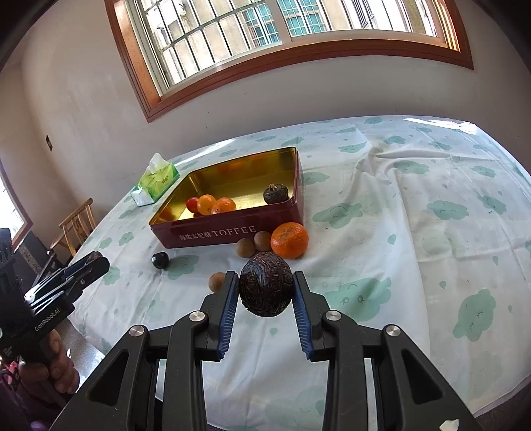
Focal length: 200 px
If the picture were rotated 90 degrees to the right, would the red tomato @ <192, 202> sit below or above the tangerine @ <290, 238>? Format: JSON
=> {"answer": "above"}
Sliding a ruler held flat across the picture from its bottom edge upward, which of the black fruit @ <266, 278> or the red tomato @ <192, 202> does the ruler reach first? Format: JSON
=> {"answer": "the black fruit"}
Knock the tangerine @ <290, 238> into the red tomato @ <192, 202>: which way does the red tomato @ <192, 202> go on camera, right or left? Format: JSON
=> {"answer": "left"}
